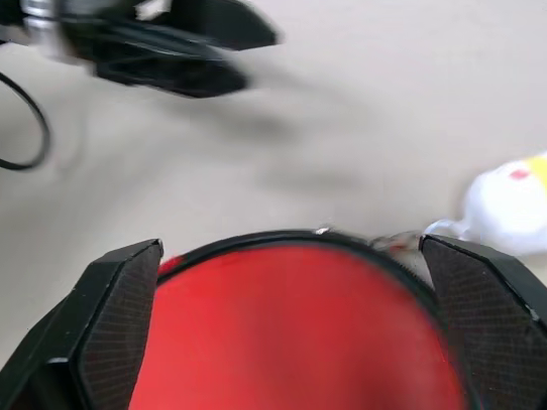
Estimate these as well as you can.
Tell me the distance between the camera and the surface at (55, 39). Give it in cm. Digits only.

19.1

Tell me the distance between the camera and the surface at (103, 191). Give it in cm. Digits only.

28.2

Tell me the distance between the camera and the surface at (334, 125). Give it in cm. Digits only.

28.7

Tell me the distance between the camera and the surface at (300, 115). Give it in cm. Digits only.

29.8

